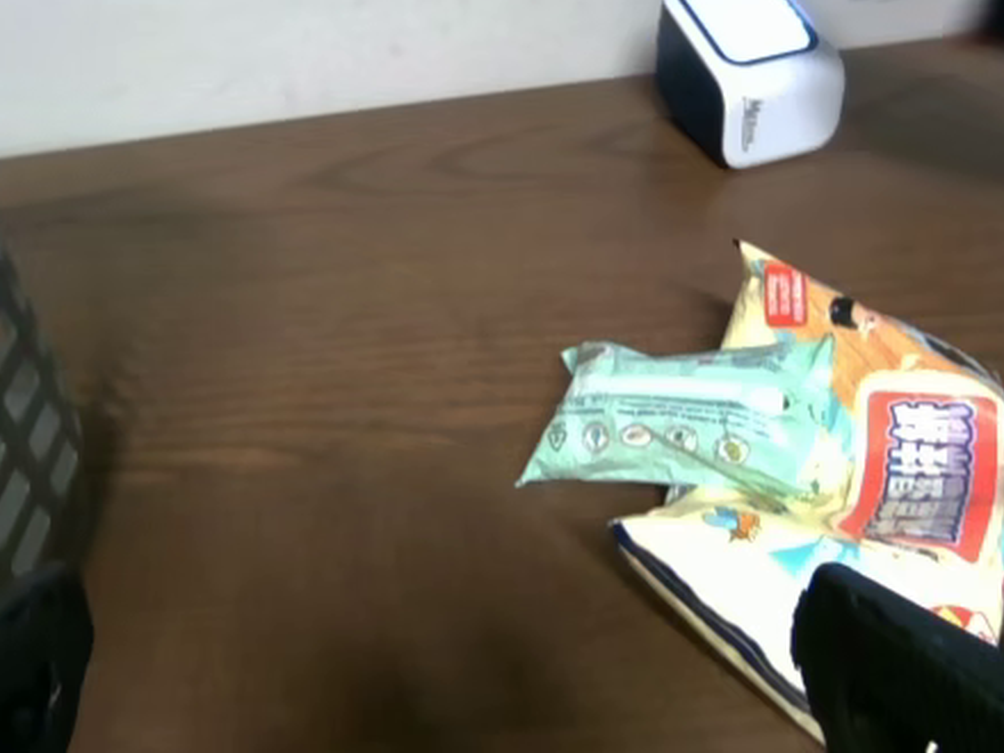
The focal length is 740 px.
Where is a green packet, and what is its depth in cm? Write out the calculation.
Location: (708, 420)
Opposite edges: (547, 430), (830, 422)
Size in pixels = sqrt((830 - 547)^2 + (430 - 422)^2) = 283 px
Physical size: about 10.7 cm
Depth = focal length * physical size / size in pixels = 740 * 10.7 / 283 = 28.0 cm
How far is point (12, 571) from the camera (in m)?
0.252
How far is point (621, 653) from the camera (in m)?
0.272
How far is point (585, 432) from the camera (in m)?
0.306
